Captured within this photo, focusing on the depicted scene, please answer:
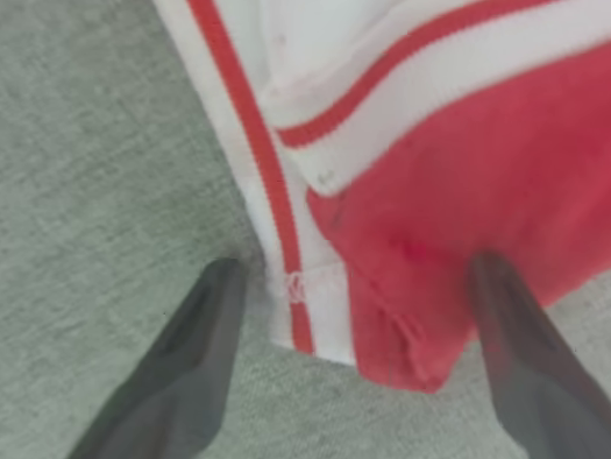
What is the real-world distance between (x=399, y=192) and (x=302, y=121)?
21mm

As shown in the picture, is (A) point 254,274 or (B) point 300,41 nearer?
(B) point 300,41

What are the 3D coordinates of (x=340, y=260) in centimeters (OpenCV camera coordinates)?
(0.7, 0.5, 10.3)

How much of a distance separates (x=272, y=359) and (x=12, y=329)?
0.05 m

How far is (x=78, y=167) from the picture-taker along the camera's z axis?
3.99 inches

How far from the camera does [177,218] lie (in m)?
0.10

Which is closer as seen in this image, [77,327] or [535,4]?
[535,4]

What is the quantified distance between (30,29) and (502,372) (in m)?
0.09

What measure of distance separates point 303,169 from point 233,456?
68mm

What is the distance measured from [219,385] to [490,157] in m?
0.06

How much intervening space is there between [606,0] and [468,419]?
0.09m

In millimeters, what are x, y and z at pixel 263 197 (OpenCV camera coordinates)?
(-7, -6, 100)

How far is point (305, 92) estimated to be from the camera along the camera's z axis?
0.299ft

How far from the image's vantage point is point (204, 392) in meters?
0.08

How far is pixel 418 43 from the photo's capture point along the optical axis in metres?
0.09

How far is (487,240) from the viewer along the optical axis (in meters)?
0.10

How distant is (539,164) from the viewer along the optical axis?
9.7cm

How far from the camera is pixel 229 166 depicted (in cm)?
10.1

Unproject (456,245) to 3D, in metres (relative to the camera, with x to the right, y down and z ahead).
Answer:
(0.028, 0.003, 0.104)

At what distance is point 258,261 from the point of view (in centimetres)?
10.8
